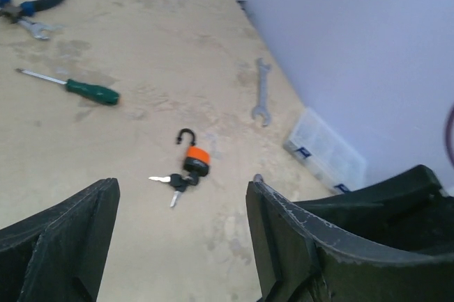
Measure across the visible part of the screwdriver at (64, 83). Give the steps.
Physical span ≈ 16.2 cm
Edges: (15, 69), (119, 100)
Span in pixels = √((119 - 15)² + (100 - 69)²) = 109 px
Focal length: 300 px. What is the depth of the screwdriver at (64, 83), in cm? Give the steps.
Distance = focal length × physical span / span in pixels = 300 × 16.2 / 109 = 44.6 cm
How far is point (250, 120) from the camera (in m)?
0.67
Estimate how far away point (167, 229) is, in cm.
45.2
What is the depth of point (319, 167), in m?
0.65
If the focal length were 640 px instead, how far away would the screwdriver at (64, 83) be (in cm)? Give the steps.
Distance = focal length × physical span / span in pixels = 640 × 16.2 / 109 = 95.1 cm
